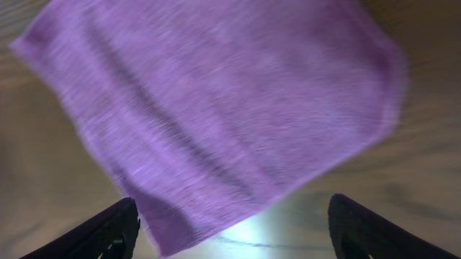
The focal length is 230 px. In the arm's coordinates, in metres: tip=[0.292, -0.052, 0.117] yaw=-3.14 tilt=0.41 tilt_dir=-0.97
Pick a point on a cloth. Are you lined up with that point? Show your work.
Cloth: at (226, 94)
Where the gripper would land: (261, 153)
Error right in the image: about -0.033 m
Error up in the image: about 0.055 m
Image right, in the arm's axes = (cos(yaw), sin(yaw)) = (cos(-3.14), sin(-3.14)) = (-1.000, -0.002)
Image up, in the arm's axes = (-sin(yaw), cos(yaw)) = (0.002, -1.000)
Move = error right * image right + error up * image up = -0.033 * (-1.000, -0.002) + 0.055 * (0.002, -1.000) = (0.033, -0.055) m
Target = tip + move = (0.292, -0.052) + (0.033, -0.055) = (0.325, -0.107) m
Length of the move = sqrt(0.033^2 + (-0.055)^2) = 0.064 m
Lined up (within 0.02 m)? 0.064 >= 0.02, so no
